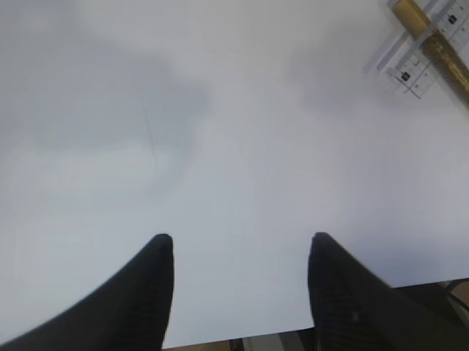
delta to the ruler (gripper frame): right by 121 millimetres, then up by 40 millimetres, then forward by 166 millimetres
